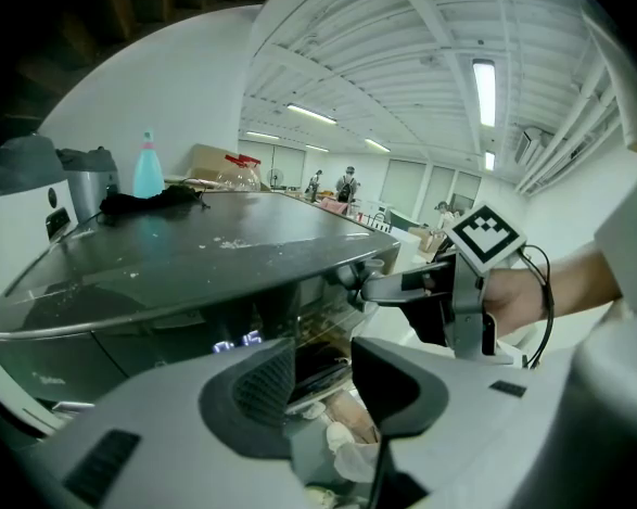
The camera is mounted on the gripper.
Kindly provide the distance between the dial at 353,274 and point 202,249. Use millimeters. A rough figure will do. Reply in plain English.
About 167 millimeters apart.
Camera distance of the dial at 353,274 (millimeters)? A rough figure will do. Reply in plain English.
Roughly 188 millimeters from the viewpoint.
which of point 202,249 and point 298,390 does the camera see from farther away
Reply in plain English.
Point 298,390 is farther.
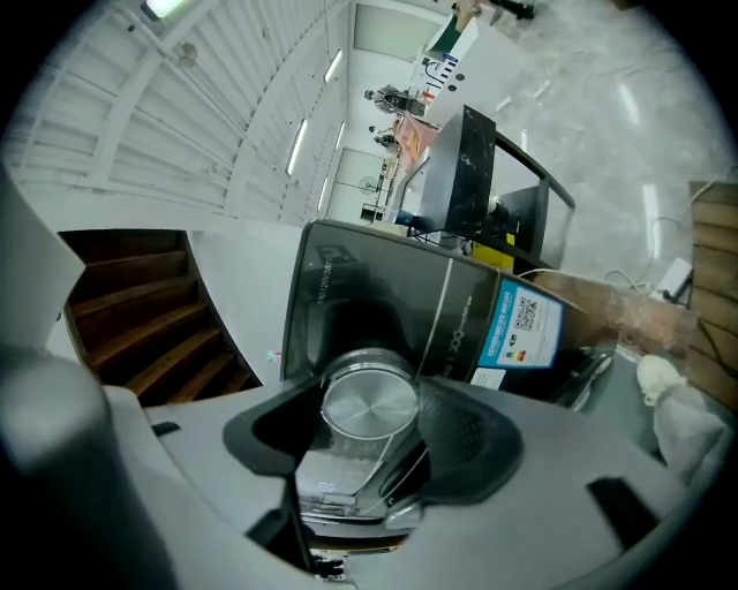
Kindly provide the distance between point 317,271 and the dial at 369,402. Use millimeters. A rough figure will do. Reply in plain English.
About 85 millimeters apart.
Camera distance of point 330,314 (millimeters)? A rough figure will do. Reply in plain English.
Roughly 104 millimeters from the viewpoint.
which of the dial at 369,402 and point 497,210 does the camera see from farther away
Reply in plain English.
Point 497,210 is farther.
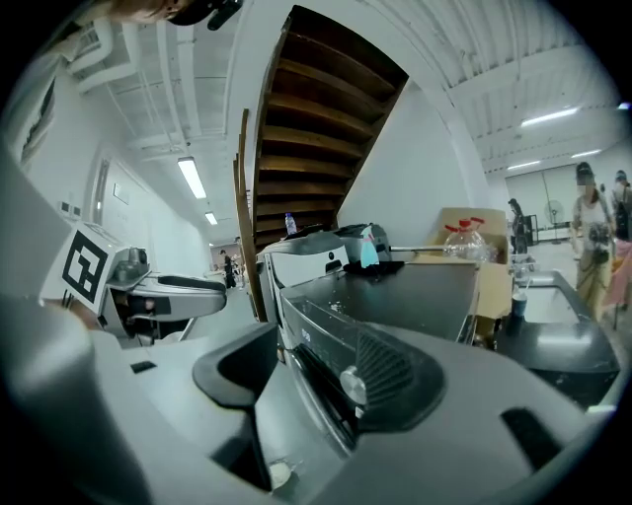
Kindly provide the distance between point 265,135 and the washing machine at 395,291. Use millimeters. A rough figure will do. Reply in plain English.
About 1333 millimeters apart.
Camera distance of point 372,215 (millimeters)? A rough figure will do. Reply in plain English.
Roughly 1715 millimeters from the viewpoint.
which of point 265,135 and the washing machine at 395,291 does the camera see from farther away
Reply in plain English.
Point 265,135 is farther.
